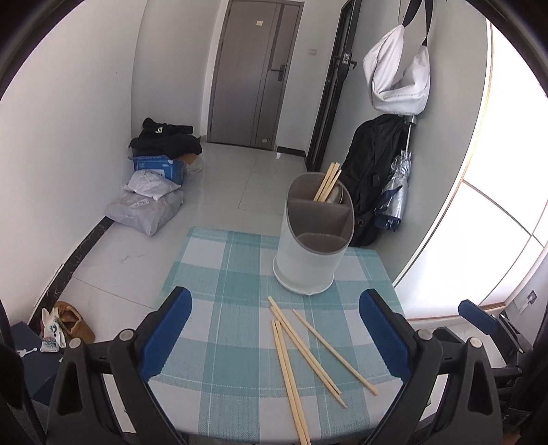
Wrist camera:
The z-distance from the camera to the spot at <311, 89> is 194.1 centimetres.
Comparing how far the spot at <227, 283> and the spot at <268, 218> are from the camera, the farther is the spot at <268, 218>.
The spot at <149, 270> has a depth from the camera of 79.8 centimetres.
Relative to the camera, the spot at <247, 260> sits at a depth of 39.6 centimetres.
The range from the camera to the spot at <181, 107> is 158.0 centimetres.
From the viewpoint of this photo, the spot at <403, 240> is 49.9 centimetres away.
